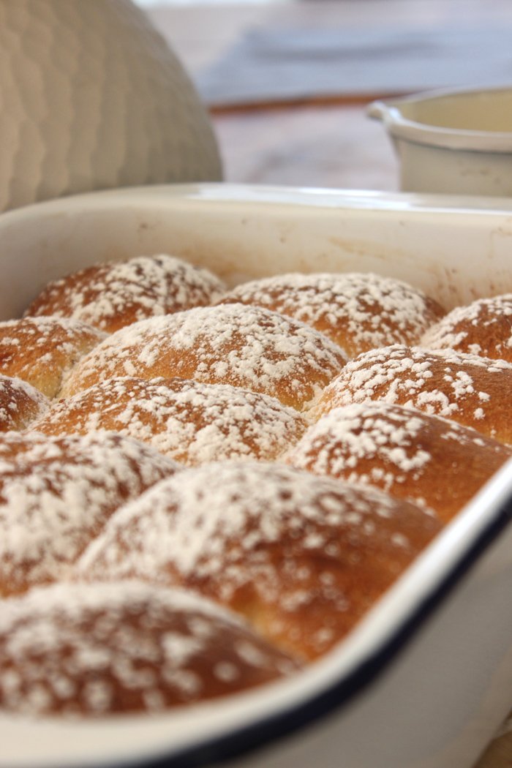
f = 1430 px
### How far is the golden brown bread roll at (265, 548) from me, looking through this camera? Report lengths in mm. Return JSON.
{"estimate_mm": 304}

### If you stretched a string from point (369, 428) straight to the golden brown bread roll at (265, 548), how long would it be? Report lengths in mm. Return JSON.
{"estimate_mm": 72}

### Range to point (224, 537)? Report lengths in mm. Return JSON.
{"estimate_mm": 307}

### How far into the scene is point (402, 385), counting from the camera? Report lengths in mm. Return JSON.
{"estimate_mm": 407}

